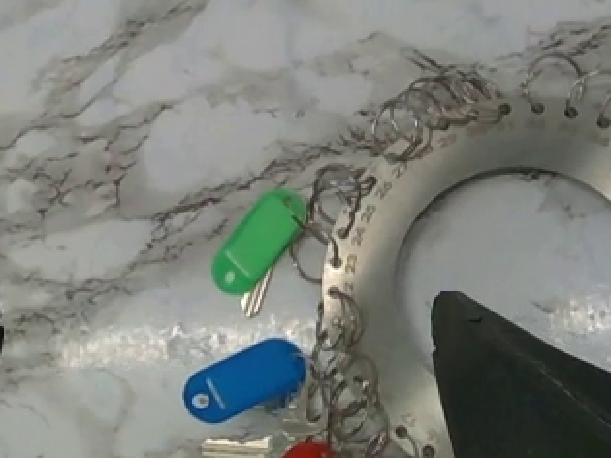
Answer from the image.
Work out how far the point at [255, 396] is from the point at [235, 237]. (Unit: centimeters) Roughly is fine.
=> 7
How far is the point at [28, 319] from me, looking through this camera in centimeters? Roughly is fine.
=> 34
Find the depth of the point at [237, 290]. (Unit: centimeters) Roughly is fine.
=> 31
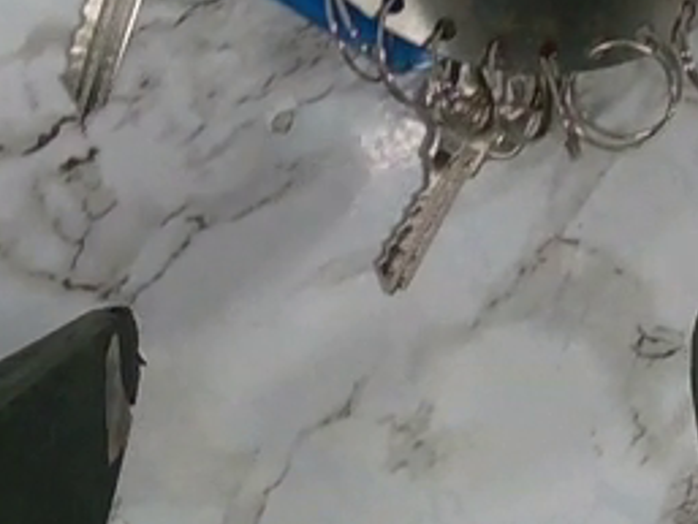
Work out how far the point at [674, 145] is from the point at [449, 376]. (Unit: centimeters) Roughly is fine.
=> 7
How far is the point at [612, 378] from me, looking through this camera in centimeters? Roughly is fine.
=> 24
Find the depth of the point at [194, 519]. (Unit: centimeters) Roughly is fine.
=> 22
